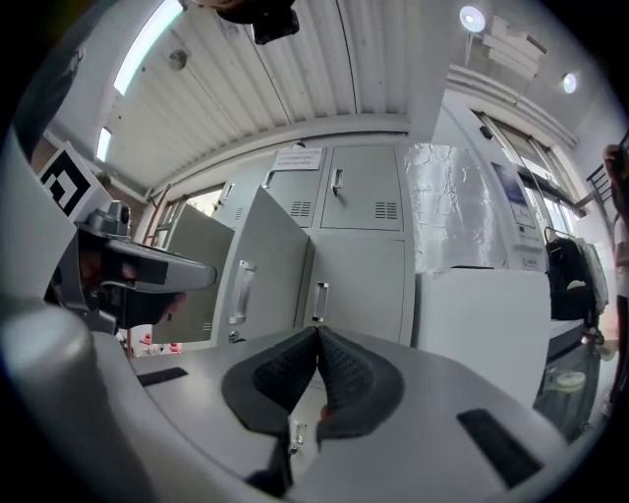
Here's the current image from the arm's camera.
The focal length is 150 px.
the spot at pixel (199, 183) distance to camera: 2.12 metres
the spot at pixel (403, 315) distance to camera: 0.34 metres
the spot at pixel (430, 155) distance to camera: 0.53 metres
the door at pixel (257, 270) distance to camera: 0.28 metres
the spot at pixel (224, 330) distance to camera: 0.20 metres
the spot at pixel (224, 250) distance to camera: 0.50 metres
